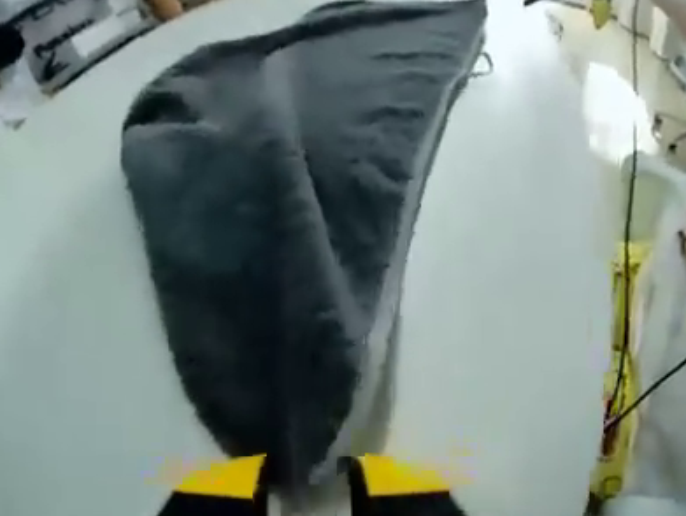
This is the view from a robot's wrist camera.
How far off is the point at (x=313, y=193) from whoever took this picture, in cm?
20.0 cm, roughly.
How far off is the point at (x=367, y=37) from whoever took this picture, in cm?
41.1 cm, roughly.
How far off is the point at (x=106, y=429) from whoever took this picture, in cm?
14.6 cm, roughly.
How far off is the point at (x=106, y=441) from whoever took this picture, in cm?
14.2 cm, roughly.
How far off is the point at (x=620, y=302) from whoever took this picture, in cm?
40.5 cm, roughly.
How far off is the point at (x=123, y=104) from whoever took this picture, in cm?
46.0 cm, roughly.
